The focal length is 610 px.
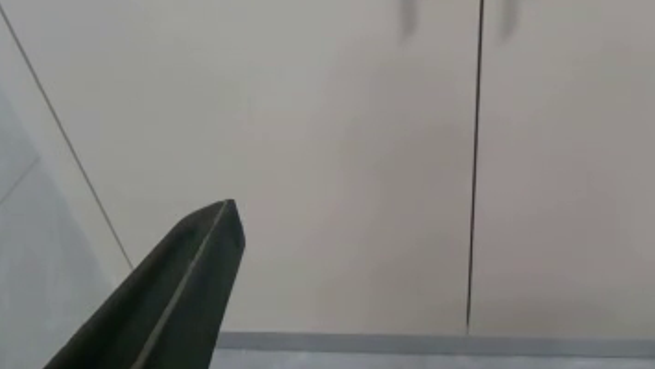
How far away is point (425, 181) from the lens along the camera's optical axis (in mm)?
565

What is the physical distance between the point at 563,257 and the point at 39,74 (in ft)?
1.668

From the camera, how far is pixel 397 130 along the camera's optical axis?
0.534 metres

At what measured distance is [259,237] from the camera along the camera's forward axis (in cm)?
64.1

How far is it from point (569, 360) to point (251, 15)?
1.898 feet

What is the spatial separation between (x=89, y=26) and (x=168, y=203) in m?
0.181

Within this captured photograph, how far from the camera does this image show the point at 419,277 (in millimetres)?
648

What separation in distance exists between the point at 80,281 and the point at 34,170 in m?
0.124

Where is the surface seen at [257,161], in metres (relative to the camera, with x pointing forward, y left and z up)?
(0.580, 0.061, 0.020)

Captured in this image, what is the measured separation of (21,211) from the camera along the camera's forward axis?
0.593m

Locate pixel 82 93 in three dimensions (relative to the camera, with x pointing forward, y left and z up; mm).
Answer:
(563, 204, 76)

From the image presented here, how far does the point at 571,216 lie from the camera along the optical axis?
0.563 metres

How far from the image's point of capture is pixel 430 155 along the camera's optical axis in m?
0.545

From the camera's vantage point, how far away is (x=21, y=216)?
59.3 centimetres

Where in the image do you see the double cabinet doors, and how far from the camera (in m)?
(469,107), 0.506 m

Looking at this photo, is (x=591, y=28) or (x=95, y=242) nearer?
(x=591, y=28)

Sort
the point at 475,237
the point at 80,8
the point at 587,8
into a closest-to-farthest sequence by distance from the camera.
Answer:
the point at 587,8 → the point at 80,8 → the point at 475,237

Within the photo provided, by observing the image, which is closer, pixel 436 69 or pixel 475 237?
pixel 436 69
